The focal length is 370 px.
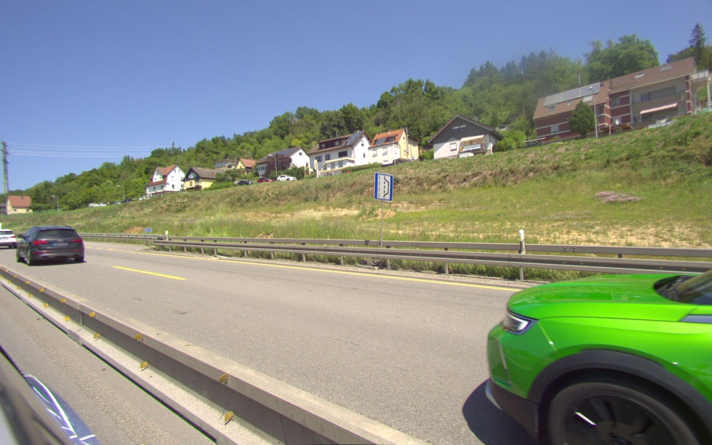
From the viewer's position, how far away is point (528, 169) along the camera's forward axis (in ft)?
126

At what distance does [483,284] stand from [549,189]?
90.2 feet

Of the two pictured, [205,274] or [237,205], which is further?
[237,205]

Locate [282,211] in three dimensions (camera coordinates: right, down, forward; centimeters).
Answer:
(-963, -127, 5262)

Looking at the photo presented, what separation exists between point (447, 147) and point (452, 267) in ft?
198

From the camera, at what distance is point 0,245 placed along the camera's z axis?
2715 cm

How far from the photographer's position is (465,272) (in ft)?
33.4

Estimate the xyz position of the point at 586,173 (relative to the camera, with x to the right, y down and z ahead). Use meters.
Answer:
(19.99, -3.91, 31.31)

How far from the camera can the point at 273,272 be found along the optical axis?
1183cm

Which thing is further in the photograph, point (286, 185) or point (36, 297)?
point (286, 185)

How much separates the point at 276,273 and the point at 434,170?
4008 cm

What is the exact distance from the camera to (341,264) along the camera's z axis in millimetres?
13238

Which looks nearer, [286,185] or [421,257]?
[421,257]

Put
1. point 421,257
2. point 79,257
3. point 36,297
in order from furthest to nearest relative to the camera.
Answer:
point 79,257 → point 421,257 → point 36,297

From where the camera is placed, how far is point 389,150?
73.2 m

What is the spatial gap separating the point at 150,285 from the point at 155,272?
3.16 metres

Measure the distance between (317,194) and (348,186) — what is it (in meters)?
5.44

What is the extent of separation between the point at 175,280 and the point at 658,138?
37836 mm

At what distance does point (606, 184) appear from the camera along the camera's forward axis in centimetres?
2759

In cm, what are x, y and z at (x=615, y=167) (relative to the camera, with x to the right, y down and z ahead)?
(2108, -416, 2945)

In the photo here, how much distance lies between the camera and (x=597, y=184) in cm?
2846

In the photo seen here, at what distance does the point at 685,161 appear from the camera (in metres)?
24.7

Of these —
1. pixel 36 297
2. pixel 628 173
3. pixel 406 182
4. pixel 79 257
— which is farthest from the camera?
pixel 406 182
